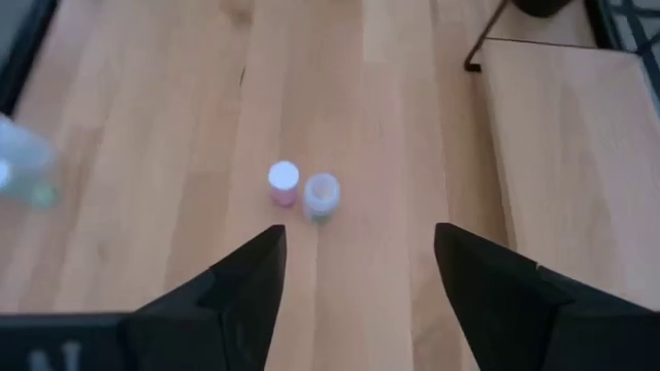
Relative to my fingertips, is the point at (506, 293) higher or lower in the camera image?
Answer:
lower
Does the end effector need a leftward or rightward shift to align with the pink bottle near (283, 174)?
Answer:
left
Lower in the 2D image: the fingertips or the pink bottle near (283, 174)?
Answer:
the fingertips
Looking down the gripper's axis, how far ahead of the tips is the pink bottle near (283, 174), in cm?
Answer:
18.5 cm
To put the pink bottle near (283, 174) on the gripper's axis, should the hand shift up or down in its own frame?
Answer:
down
